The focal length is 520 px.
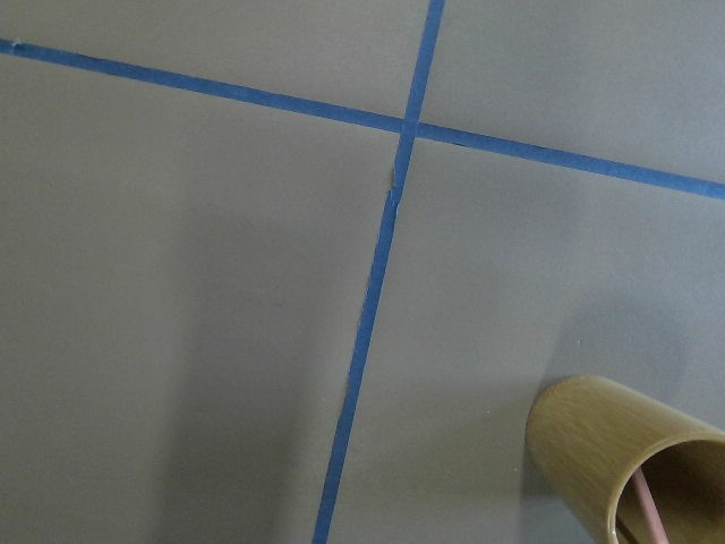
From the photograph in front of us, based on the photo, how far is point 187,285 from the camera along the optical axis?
0.366 meters

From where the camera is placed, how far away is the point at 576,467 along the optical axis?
0.270 meters

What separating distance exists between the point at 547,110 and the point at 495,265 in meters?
0.112

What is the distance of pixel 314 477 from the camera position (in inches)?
14.33

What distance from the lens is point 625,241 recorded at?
356 millimetres

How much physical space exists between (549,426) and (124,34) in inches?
15.22

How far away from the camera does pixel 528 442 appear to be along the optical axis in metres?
0.352

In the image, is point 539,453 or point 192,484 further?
point 192,484

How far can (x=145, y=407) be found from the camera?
367 millimetres

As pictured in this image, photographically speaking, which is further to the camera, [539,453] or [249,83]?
[249,83]

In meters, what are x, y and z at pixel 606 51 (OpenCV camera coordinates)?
(0.165, -0.149, 0.356)

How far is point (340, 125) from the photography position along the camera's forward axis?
362 millimetres

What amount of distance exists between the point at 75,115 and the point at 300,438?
276 mm

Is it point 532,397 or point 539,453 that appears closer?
point 539,453

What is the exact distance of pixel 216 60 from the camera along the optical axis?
1.194 feet

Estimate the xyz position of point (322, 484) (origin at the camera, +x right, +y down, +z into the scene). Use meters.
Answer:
(-0.029, 0.149, 0.364)

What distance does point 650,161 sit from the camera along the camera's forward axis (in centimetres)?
35.5

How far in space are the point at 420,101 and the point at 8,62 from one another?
29.3 cm

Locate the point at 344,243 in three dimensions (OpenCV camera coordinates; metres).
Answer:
(-0.013, -0.019, 0.362)

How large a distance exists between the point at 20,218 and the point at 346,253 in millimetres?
232

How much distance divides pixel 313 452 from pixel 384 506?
6.1cm
